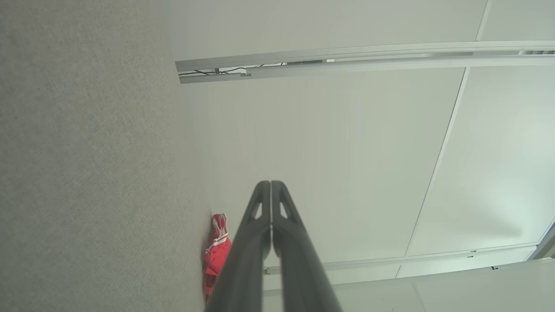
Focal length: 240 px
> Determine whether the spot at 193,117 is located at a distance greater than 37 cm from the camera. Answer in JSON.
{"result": true}
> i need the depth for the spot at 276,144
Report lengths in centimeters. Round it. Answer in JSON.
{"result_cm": 59}
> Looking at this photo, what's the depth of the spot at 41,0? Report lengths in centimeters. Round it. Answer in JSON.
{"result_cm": 17}
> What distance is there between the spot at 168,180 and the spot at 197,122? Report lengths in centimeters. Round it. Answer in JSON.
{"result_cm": 24}
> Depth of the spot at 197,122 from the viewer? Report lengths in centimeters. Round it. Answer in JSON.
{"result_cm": 56}
